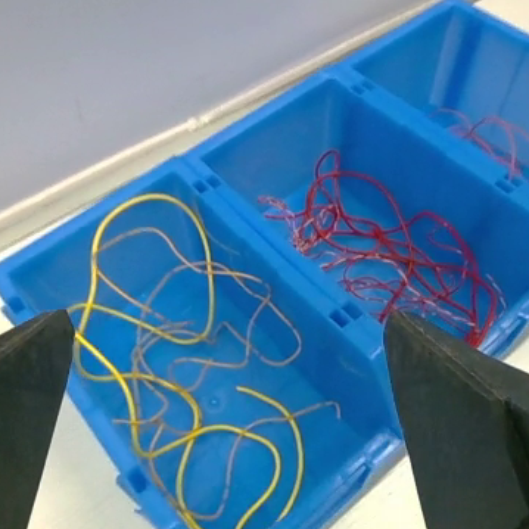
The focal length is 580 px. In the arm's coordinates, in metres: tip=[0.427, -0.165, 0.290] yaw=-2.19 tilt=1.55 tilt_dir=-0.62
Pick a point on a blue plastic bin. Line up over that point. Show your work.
Blue plastic bin: pixel (339, 367)
Spot straight below the gripper: (263, 527)
Offset right in the image ~ 0.050 m
Offset up in the image ~ 0.087 m
Image right, in the arm's axes = (cos(yaw), sin(yaw)) = (cos(-2.19), sin(-2.19)) = (-0.580, -0.814)
Image up, in the arm's axes = (-sin(yaw), cos(yaw)) = (0.814, -0.580)
Move = offset right * image right + offset up * image up = 0.050 * (-0.580, -0.814) + 0.087 * (0.814, -0.580) = (0.042, -0.091) m
New position = tip + move = (0.427, -0.165) + (0.042, -0.091) = (0.469, -0.256) m
Distance to move = sqrt(0.042**2 + (-0.091)**2) = 0.100 m
Lined up already (within 0.02 m)? 0.100 >= 0.02, so no
